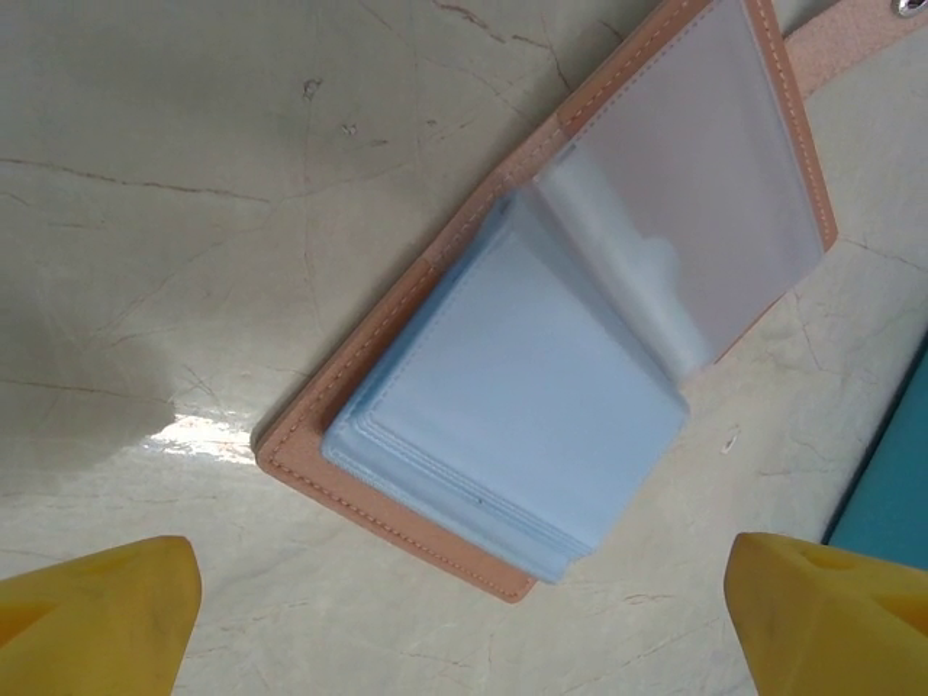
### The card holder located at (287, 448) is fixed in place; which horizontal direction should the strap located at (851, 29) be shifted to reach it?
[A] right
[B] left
B

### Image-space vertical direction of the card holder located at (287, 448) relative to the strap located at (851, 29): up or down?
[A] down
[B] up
A

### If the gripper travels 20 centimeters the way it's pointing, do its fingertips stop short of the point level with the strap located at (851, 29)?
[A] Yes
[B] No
B

